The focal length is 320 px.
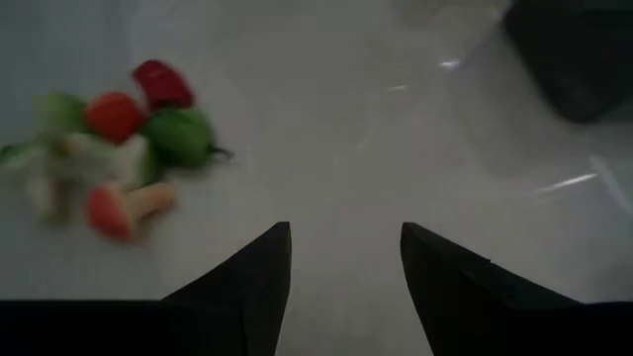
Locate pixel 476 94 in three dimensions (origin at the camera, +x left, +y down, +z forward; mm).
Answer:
(-116, -63, 235)

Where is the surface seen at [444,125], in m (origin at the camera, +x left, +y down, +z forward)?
(-0.086, -0.037, 0.217)

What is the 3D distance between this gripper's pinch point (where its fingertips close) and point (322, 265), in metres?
0.06

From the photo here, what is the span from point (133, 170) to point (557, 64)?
28.9cm

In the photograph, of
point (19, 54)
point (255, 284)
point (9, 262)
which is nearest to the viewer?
point (255, 284)

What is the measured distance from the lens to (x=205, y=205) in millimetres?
169

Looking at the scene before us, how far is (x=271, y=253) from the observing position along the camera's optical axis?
0.259 feet

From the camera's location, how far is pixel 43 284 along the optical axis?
0.14m

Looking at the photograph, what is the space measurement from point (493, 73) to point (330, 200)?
0.17 metres

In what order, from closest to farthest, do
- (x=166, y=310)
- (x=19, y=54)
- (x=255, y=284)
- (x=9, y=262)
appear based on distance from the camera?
(x=166, y=310) → (x=255, y=284) → (x=9, y=262) → (x=19, y=54)

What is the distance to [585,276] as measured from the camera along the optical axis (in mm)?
180

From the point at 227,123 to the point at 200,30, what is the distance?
7.8 cm

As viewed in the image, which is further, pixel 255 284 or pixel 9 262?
pixel 9 262

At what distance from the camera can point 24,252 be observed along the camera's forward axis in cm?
14.6

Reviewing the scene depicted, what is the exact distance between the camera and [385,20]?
0.25 meters

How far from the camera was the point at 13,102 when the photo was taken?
17.4cm

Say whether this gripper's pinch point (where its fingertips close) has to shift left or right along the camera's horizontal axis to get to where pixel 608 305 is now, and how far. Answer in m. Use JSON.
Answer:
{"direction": "right", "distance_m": 0.025}

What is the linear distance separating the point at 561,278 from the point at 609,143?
0.415 feet

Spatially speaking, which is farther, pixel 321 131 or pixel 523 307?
pixel 321 131

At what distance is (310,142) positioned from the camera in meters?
0.20

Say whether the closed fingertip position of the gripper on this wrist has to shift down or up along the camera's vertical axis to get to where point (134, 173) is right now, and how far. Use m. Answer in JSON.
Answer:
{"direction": "up", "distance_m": 0.022}

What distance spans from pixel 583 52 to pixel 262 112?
0.726 ft

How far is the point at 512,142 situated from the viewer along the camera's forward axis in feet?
0.72

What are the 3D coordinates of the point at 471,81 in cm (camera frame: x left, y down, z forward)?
(-11.5, -7.4, 24.0)

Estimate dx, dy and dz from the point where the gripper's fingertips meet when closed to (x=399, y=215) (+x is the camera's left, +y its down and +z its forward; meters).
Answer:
(-0.035, 0.001, 0.073)

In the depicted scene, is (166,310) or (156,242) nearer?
(166,310)

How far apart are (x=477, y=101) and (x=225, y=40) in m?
0.18
